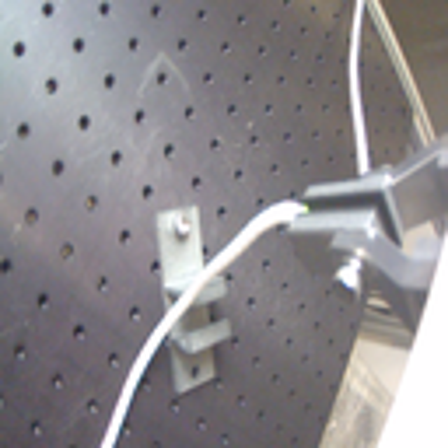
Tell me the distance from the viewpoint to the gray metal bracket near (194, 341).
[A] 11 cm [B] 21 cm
[B] 21 cm
